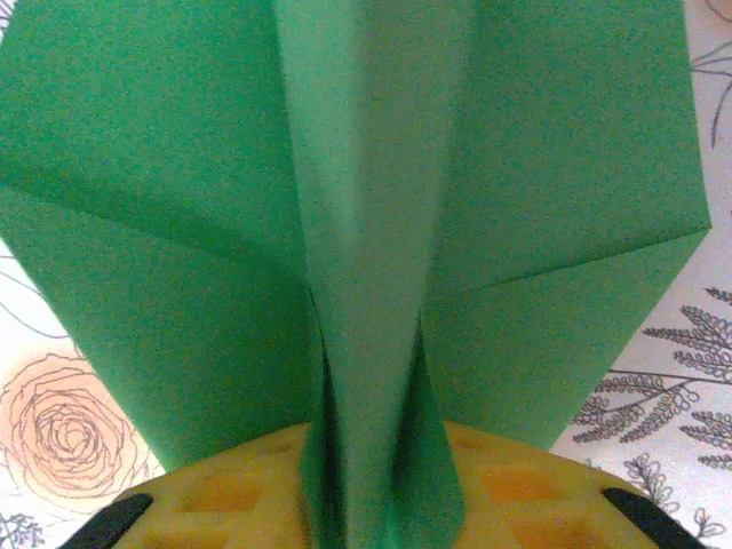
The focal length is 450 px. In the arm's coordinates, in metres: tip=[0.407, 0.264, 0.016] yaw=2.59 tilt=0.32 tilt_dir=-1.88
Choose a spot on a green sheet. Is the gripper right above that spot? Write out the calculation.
Green sheet: pixel (214, 162)
Going straight down, the gripper lands at: (375, 444)
Gap right in the image ≈ -0.028 m
Gap up in the image ≈ 0.058 m
Image right, in the arm's axes = (cos(yaw), sin(yaw)) = (cos(2.59), sin(2.59)) = (-0.852, 0.524)
Image up, in the arm's axes = (-sin(yaw), cos(yaw)) = (-0.524, -0.852)
Move = gap right × image right + gap up × image up = -0.028 × (-0.852, 0.524) + 0.058 × (-0.524, -0.852) = (-0.007, -0.064) m
Target = tip + move = (0.407, 0.264) + (-0.007, -0.064) = (0.400, 0.200) m
Distance to move = √((-0.007)² + (-0.064)²) = 0.064 m
Lined up (within 0.02 m)? 0.064 ≥ 0.02, so no
